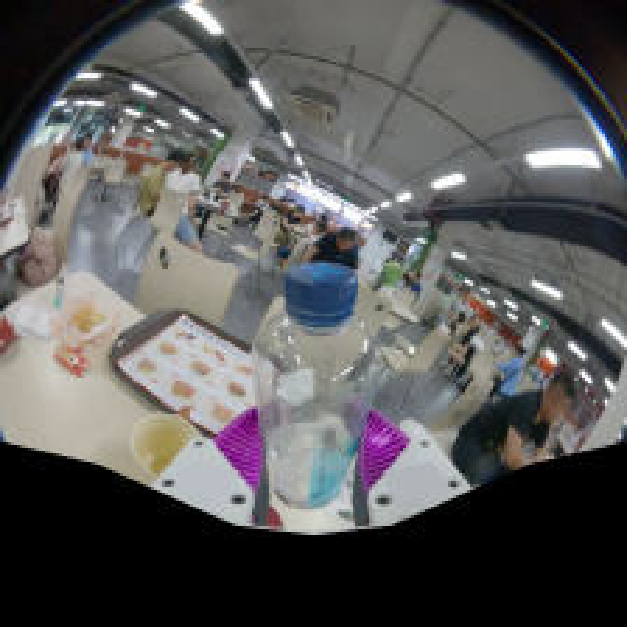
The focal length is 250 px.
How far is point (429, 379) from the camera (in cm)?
351.9
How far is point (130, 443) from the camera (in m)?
0.23
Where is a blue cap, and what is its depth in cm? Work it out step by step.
Location: (317, 295)
Edge pixels: (286, 295), (356, 295)
Apparent size = 356 - 286 = 70 px
True size ≈ 2.5 cm
Depth = focal length · true size / apparent size = 250 · 2.5 / 70 = 8.9 cm
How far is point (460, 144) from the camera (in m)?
2.58
